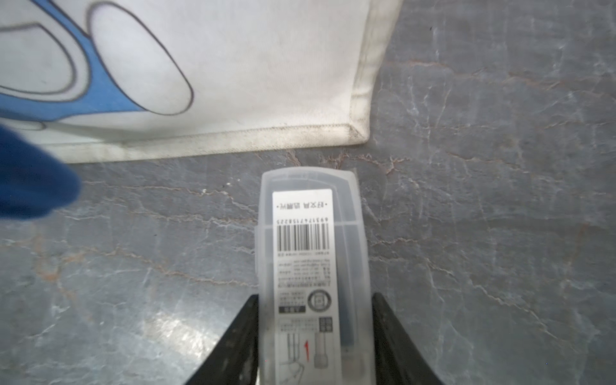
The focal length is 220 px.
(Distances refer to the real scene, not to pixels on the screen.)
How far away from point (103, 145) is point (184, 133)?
55mm

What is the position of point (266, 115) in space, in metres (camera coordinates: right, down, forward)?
(-0.025, -0.037, 0.120)

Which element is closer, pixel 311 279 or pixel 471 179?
pixel 311 279

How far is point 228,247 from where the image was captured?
12.9 centimetres

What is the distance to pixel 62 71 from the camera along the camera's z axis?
0.089m

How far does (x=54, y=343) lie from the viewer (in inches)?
4.95

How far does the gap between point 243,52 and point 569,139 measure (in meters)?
0.184

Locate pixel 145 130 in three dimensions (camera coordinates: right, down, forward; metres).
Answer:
(-0.096, -0.030, 0.124)

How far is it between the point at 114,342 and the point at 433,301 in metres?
0.180

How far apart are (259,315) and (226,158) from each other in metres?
0.092

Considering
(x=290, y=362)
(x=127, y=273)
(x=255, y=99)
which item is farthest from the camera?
(x=127, y=273)

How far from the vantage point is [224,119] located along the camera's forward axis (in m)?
0.120

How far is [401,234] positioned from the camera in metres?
0.123

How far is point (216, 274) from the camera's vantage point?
0.415ft

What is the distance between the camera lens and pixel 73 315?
12.7cm

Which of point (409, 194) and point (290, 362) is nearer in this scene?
point (290, 362)

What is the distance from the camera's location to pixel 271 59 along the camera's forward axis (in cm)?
9.2

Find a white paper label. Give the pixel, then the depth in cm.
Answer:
[303,253], 7.5 cm
